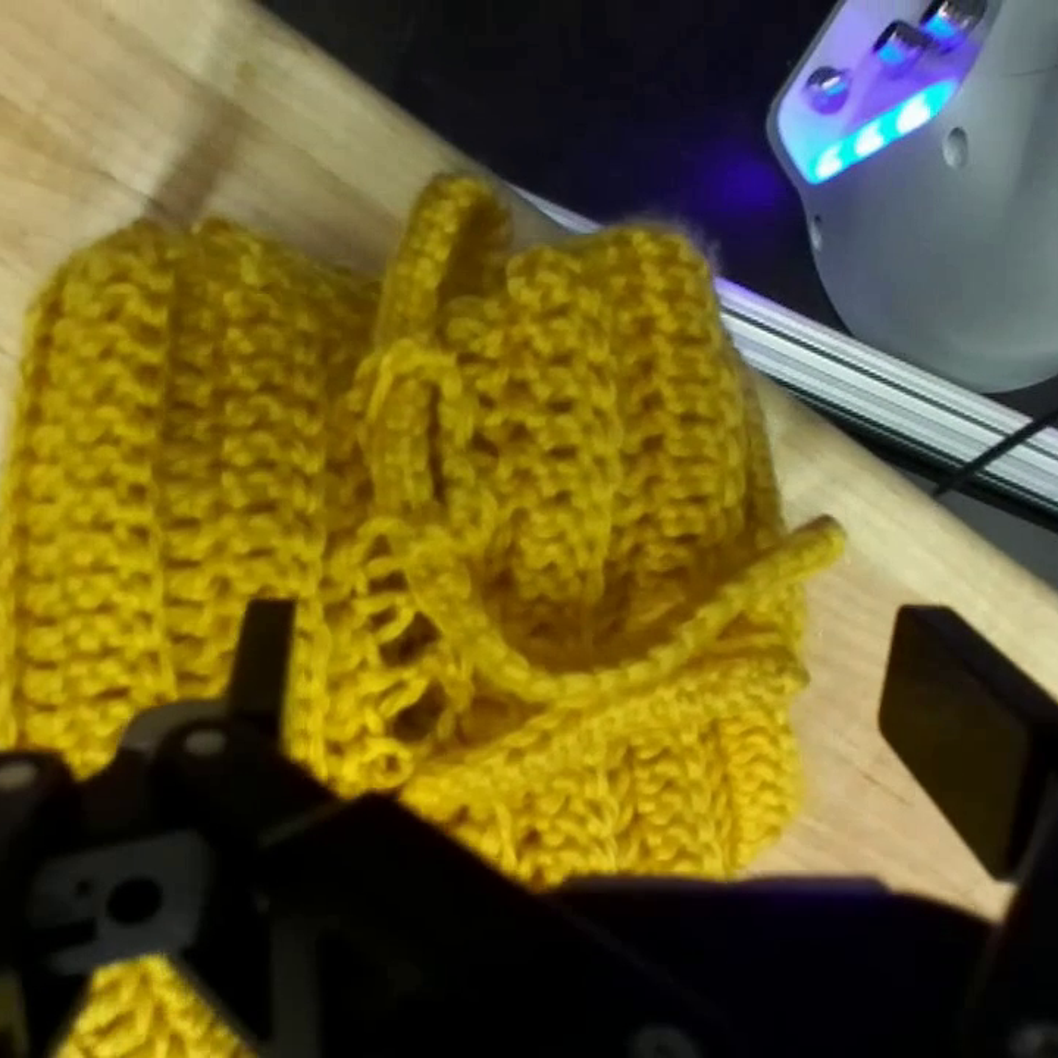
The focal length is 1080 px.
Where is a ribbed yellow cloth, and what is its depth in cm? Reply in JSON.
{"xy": [440, 450], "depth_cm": 18.4}
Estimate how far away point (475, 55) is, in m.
0.402
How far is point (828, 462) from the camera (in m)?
0.245
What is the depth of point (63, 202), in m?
0.225
